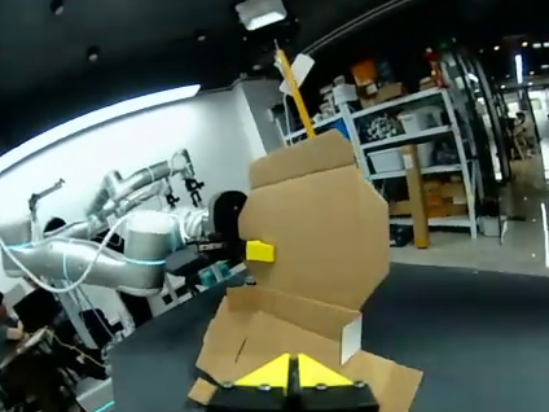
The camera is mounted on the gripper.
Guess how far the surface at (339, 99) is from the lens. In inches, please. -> about 109.4 inches
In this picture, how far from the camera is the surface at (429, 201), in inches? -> about 94.9 inches
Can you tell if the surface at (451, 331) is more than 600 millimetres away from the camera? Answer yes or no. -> no
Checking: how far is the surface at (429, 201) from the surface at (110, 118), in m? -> about 3.735 metres
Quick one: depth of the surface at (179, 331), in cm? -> about 62.1 centimetres
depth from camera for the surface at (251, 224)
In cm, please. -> about 39.5 centimetres
